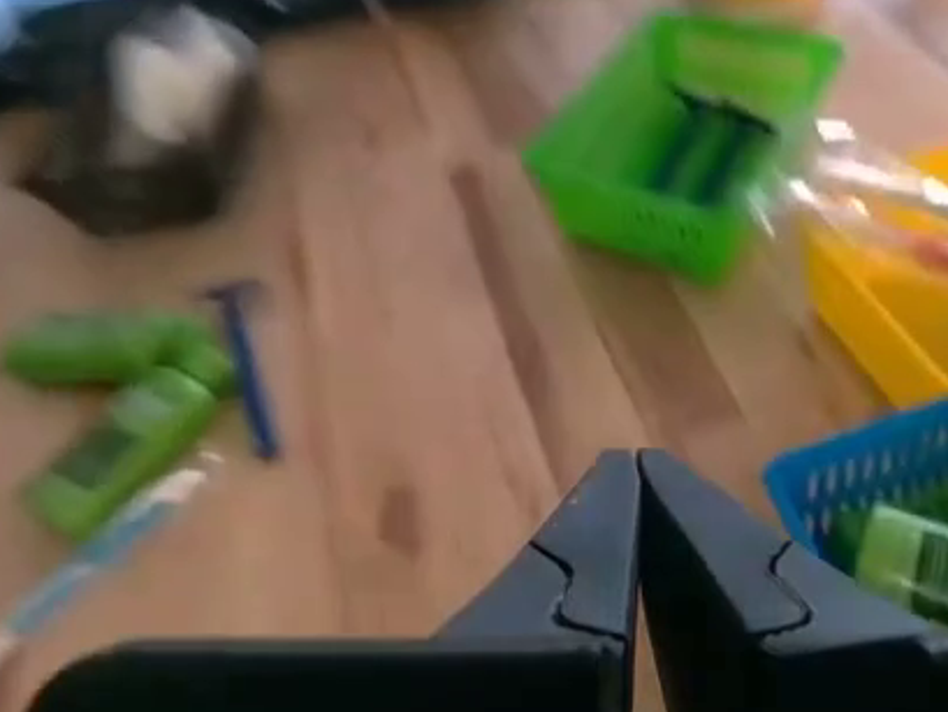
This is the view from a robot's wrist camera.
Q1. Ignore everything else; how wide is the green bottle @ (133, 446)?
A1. 3.7 centimeters.

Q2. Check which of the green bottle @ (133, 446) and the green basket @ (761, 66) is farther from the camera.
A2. The green basket.

